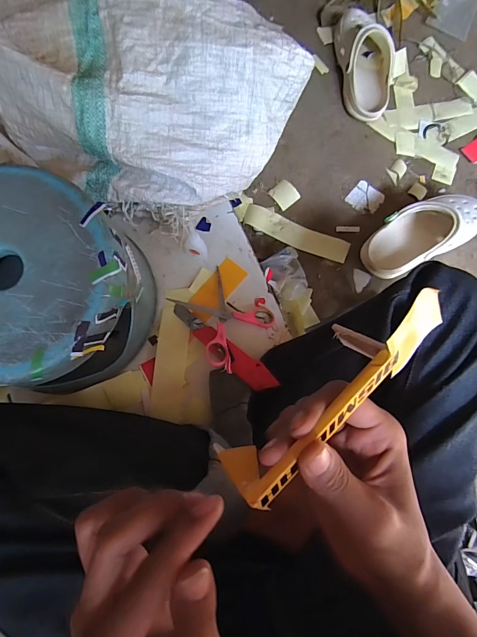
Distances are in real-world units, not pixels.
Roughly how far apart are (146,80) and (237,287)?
0.899ft

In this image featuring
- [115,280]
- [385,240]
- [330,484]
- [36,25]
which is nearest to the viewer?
[330,484]

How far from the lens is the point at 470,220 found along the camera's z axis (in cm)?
61.9

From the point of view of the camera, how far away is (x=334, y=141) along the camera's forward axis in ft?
2.343

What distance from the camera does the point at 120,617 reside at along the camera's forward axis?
162 millimetres

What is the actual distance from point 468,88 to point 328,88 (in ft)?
1.010

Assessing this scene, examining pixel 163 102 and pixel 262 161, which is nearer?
pixel 163 102

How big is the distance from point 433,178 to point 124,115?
0.633m

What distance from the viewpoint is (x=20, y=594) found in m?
0.315

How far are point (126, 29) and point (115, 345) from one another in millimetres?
371

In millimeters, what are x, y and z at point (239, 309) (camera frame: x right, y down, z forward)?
(2, -13, 522)

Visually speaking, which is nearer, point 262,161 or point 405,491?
point 405,491

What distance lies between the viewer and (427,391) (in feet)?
1.268

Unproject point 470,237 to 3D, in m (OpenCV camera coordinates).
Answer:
(0.417, -0.146, 0.645)

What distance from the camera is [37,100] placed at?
0.397 m

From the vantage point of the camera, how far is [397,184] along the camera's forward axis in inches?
27.92

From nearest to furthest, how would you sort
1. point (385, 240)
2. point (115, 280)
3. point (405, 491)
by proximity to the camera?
point (405, 491) < point (115, 280) < point (385, 240)

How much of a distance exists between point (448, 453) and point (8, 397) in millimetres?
551

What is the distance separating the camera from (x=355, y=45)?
2.279ft

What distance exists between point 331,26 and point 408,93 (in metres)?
0.221

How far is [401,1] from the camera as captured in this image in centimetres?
80.5

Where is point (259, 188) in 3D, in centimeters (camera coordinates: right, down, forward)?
(3.9, -24.6, 68.0)

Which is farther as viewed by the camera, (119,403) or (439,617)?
(119,403)
